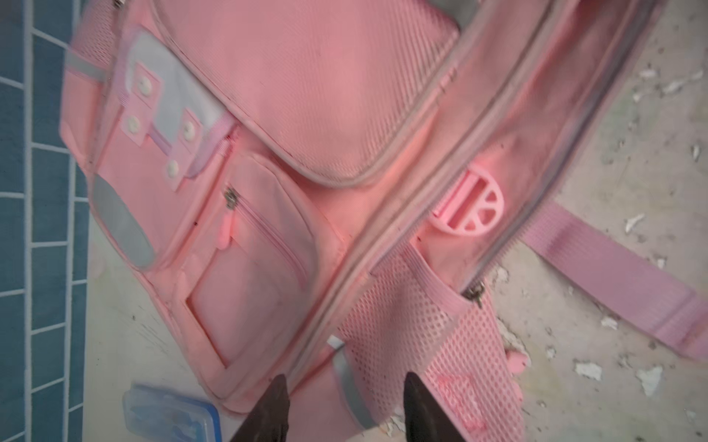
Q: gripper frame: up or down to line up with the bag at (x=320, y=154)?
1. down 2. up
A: 2
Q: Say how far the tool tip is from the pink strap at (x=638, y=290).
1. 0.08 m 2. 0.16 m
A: 2
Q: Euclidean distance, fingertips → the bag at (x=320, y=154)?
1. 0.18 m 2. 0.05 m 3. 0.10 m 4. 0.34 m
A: 3
